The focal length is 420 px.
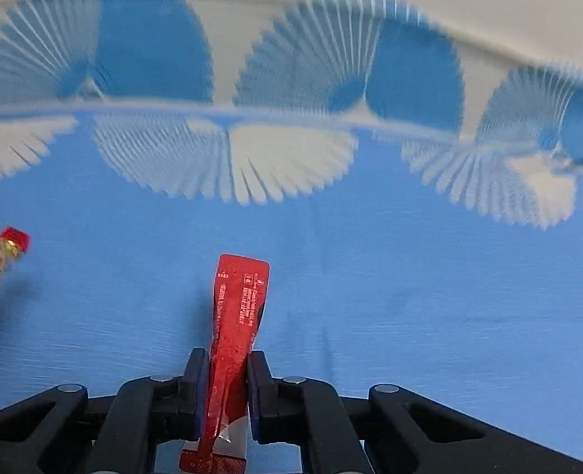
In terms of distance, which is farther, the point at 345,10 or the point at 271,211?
the point at 345,10

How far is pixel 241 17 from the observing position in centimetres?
38.1

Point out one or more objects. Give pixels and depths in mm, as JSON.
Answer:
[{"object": "long red stick packet", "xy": [239, 313], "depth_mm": 152}]

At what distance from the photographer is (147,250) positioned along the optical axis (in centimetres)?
26.1

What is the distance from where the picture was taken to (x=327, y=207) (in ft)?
1.06

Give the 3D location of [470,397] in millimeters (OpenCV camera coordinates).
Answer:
(102, 86, 206)

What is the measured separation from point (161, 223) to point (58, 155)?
0.15 m

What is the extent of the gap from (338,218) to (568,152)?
1.343 feet

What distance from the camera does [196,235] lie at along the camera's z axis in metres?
0.28

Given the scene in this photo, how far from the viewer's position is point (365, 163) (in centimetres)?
38.9

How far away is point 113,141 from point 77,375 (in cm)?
24.8

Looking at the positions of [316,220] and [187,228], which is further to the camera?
[316,220]

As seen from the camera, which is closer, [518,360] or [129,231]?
[518,360]

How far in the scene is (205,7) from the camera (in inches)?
14.56

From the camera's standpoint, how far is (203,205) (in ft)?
1.00

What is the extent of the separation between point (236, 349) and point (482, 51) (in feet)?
1.51

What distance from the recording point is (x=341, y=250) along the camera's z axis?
0.29 meters

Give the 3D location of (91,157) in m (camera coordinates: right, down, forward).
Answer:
(-0.175, -0.073, 0.339)
